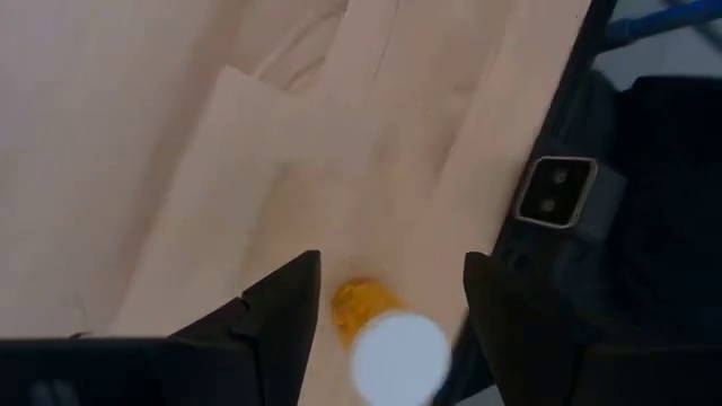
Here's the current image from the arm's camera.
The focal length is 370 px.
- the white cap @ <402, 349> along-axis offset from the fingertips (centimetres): 3.4
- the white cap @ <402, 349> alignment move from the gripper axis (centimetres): 0.7 right; 6.0 down
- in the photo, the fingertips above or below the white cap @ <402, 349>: above
